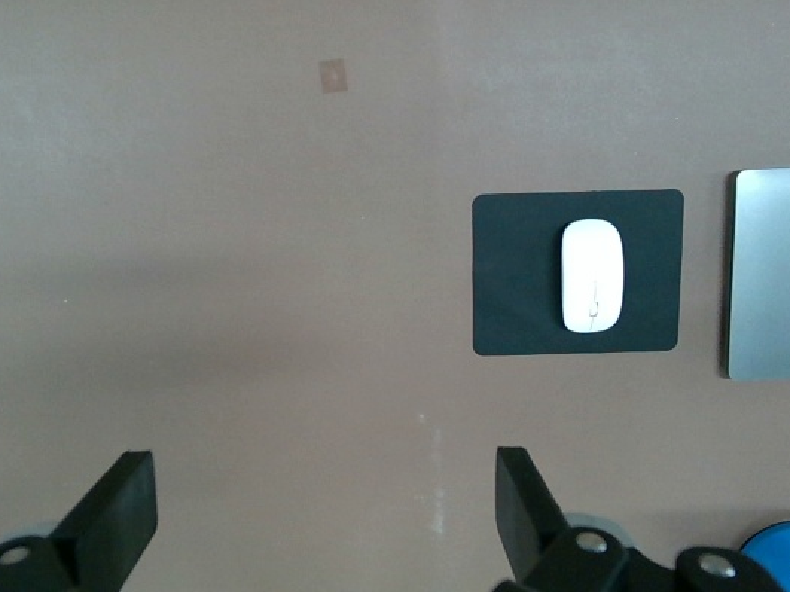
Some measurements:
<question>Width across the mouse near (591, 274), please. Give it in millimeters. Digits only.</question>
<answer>61</answer>
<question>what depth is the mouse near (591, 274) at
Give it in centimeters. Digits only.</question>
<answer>55.8</answer>
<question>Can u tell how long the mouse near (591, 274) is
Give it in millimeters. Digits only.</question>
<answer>112</answer>
